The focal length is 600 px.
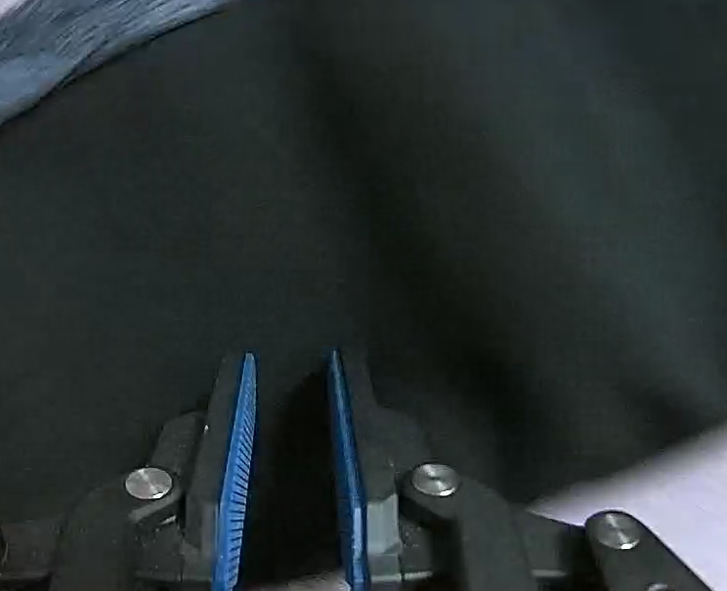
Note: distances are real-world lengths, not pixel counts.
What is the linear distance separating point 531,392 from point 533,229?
0.030 m

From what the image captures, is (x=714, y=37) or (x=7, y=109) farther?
(x=7, y=109)

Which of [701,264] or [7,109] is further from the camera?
[7,109]

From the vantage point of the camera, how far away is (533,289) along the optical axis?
108 mm

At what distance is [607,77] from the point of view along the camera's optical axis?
0.108 m

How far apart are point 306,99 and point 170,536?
0.296ft

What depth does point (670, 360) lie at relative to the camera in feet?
0.336

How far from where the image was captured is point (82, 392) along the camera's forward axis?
0.130 meters

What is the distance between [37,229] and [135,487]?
0.296 feet

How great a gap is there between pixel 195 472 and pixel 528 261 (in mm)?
68

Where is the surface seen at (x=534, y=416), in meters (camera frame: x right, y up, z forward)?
(0.032, -0.023, 0.109)

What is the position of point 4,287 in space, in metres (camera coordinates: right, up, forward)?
(-0.093, 0.000, 0.138)

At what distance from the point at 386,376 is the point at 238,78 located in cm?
7.3

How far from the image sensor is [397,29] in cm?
11.6

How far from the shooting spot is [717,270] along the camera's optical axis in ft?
0.334

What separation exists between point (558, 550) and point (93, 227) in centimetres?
12.0

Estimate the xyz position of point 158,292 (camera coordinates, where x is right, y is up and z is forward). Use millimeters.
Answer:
(-45, 0, 128)

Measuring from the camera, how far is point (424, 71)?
0.113 metres

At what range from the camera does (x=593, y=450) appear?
0.349ft

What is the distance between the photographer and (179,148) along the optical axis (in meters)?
0.130
